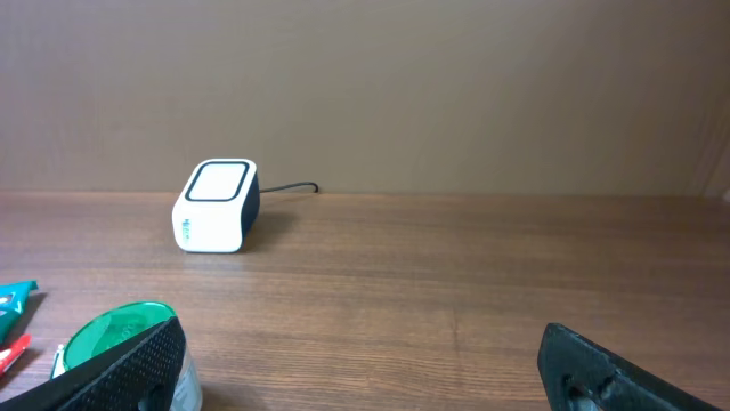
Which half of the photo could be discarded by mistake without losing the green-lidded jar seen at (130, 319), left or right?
right
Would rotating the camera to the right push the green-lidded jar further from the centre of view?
yes
